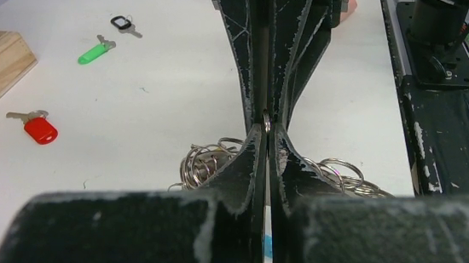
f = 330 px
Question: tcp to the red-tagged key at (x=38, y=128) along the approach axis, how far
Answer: Approx. 121mm

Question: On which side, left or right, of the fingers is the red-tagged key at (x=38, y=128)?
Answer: Left

